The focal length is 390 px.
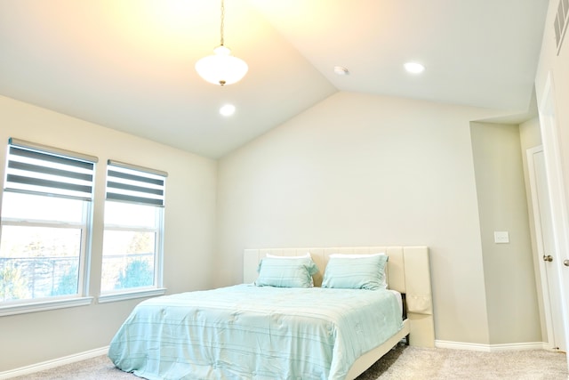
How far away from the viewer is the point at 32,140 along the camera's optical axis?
342 centimetres

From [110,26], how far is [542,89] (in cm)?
311

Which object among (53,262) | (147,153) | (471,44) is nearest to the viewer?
(471,44)

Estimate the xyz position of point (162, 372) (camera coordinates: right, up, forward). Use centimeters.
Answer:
(-92, -137, 290)

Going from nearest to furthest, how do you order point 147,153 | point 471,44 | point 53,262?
point 471,44 → point 53,262 → point 147,153

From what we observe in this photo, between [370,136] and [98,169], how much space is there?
2.97 m

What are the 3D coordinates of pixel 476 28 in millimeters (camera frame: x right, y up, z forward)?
(1188, 999, 2387)

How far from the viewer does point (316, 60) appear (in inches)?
151

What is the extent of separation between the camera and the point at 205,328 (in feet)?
9.16

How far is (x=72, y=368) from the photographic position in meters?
3.33

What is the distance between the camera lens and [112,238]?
4.10m

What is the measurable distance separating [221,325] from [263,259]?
1.82 metres

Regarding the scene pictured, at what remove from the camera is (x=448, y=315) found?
383cm

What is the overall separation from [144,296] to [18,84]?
96.2 inches

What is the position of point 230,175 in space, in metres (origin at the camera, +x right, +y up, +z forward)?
(-0.75, 0.20, 5.41)

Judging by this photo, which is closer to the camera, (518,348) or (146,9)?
(146,9)

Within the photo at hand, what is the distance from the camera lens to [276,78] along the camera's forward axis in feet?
13.4

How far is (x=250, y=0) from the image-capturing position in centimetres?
307

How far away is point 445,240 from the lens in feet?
12.8

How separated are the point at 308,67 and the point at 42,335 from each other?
3537 millimetres

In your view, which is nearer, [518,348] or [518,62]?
[518,62]

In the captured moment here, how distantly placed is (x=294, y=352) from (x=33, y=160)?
9.27 ft

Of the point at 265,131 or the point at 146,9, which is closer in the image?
the point at 146,9
